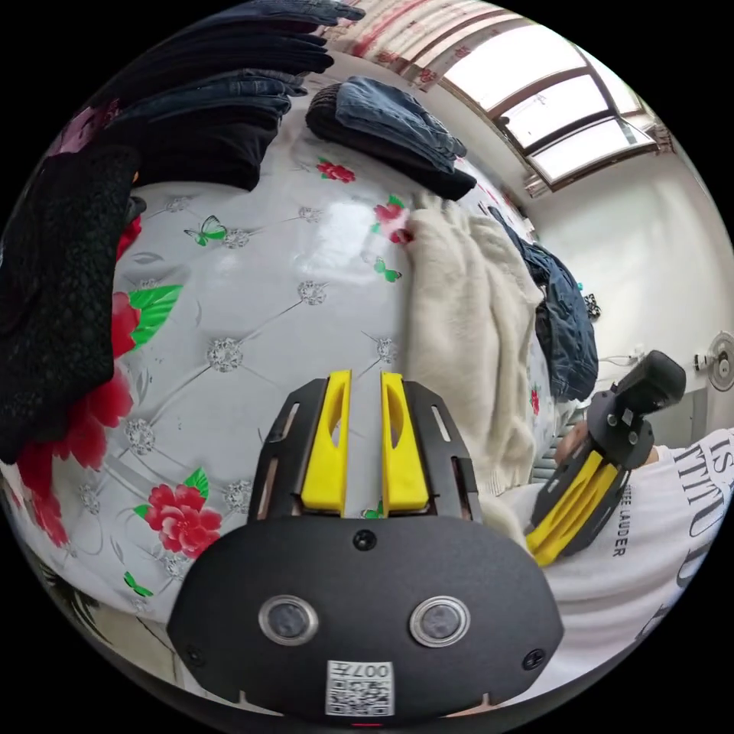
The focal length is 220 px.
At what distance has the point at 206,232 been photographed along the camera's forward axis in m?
0.17

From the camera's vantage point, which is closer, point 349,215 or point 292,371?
point 292,371

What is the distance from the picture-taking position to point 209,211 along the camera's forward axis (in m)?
0.17

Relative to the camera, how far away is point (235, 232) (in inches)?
7.29

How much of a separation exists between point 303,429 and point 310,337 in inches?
5.83

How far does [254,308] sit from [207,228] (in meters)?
0.12

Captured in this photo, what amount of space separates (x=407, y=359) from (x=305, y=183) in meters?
0.32

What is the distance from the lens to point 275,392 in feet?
0.61

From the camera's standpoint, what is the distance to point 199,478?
0.14m

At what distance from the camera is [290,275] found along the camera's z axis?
0.700ft

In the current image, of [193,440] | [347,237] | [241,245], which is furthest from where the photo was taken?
[347,237]

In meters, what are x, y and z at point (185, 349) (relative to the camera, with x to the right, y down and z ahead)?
(-0.165, -0.020, 0.148)

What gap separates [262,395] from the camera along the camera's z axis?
0.18 meters

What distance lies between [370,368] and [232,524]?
8.44 inches

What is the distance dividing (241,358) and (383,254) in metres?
0.24

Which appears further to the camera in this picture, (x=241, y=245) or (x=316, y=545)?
(x=241, y=245)

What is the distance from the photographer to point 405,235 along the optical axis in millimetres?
333

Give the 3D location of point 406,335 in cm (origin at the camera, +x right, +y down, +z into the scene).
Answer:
(4.8, -4.9, 28.0)

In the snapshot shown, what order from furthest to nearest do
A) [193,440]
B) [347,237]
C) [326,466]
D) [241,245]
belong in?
[347,237]
[241,245]
[193,440]
[326,466]

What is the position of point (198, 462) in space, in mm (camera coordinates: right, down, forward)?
(-148, 78, 139)

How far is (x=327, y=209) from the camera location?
10.17 inches

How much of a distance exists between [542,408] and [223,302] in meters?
0.78

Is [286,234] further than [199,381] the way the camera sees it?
Yes
